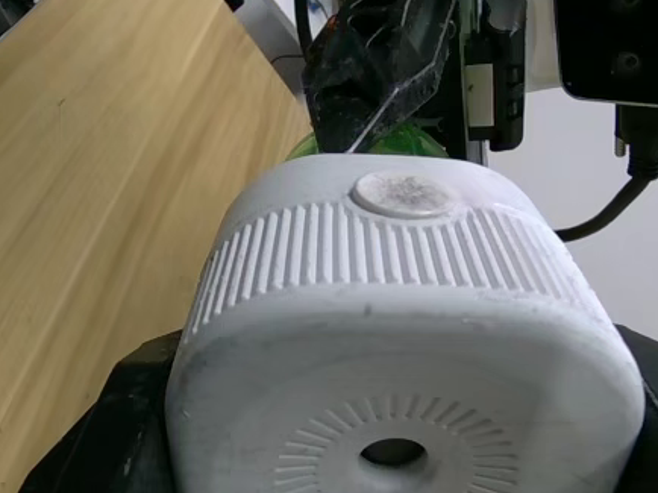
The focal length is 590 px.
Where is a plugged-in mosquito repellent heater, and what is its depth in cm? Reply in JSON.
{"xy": [407, 398], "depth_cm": 6.8}
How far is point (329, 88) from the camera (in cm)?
11.1
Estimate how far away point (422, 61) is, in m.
0.113
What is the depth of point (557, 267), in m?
0.070
